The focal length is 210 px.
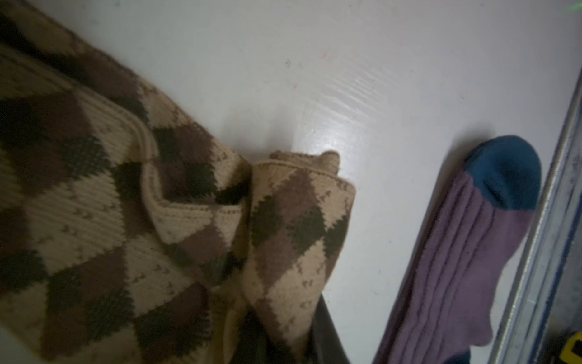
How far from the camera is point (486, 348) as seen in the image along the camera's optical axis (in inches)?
7.37

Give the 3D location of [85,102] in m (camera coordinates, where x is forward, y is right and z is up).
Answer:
(0.065, -0.064, 0.023)

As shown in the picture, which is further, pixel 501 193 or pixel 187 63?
pixel 501 193

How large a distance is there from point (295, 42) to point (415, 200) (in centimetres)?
11.1

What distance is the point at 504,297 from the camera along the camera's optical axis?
18.8 cm

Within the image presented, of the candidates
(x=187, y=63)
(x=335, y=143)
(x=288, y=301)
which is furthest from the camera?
(x=335, y=143)

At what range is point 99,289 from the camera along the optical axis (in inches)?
2.66

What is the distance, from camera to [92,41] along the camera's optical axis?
2.82 inches

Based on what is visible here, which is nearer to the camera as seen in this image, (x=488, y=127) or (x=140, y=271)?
(x=140, y=271)

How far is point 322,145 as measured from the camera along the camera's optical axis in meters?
0.106

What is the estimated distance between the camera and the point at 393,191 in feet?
0.413

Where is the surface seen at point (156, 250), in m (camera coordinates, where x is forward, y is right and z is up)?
(0.074, -0.048, -0.023)

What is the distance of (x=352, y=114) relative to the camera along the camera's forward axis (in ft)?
0.359

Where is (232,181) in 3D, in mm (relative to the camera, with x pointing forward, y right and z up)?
(80, -22, 0)

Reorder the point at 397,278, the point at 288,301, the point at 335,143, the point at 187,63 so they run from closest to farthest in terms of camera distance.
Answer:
the point at 288,301, the point at 187,63, the point at 335,143, the point at 397,278

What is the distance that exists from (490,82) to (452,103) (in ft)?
0.128

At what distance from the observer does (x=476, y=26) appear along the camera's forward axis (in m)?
0.133

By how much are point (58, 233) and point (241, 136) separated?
0.218ft

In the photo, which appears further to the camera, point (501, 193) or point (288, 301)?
point (501, 193)

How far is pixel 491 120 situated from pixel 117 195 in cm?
22.0

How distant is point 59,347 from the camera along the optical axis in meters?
0.065

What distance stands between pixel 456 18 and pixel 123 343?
220 mm
